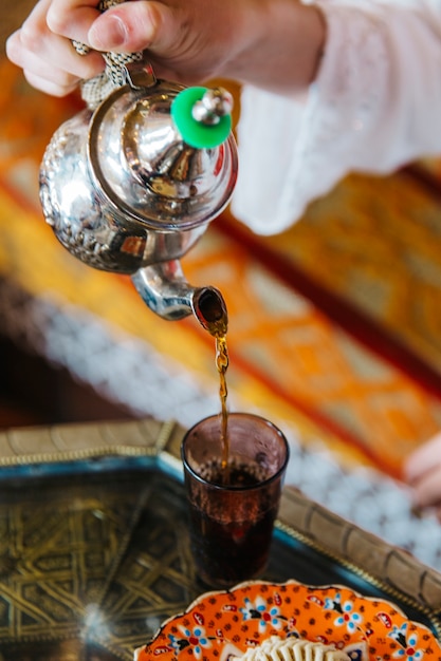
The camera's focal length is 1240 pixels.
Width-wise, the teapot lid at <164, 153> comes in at 8.5 centimeters.
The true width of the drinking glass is 5.8 centimeters.
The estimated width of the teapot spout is 2.4 centimeters.
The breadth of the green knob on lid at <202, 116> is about 3.3 centimeters.
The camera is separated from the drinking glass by 73.7 centimeters.
